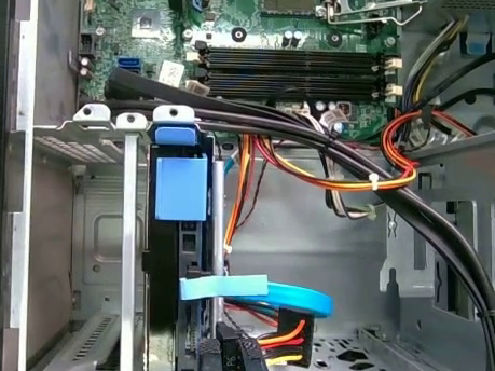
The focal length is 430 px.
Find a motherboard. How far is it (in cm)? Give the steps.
Position in the image: (276, 15)
Opposite edges: (81, 19), (398, 34)
Size in the image = √((398 - 81)² + (34 - 19)²) = 317 px
True size ≈ 24.5 cm
Distance = focal length · true size / size in the image = 430 · 24.5 / 317 = 33.2 cm
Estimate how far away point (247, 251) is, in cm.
33.5
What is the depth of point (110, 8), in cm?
32.2
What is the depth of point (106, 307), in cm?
32.3
